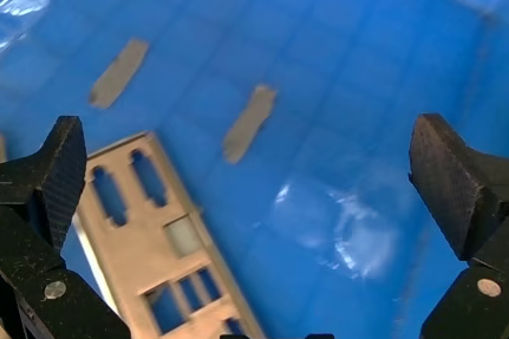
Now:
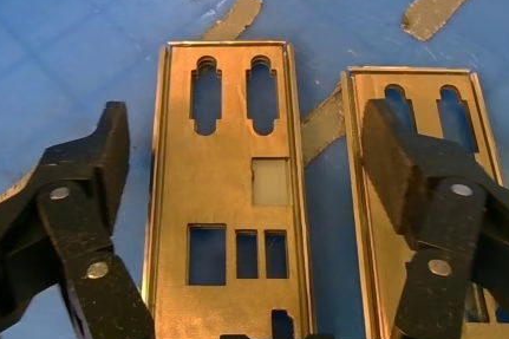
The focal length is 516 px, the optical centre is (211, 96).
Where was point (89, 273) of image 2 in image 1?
on the gripper
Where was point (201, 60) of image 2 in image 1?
out of view
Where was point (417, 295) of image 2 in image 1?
on the gripper
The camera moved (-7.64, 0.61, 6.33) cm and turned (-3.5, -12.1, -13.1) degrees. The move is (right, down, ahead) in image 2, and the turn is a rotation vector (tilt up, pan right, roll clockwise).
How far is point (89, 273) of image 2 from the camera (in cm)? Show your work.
Match in image 1: it moves with the camera, so can't triangulate
Depth ≈ 9.0 cm
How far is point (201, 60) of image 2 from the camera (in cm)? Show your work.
Match in image 1: out of view, so can't triangulate
Depth ≈ 18.7 cm
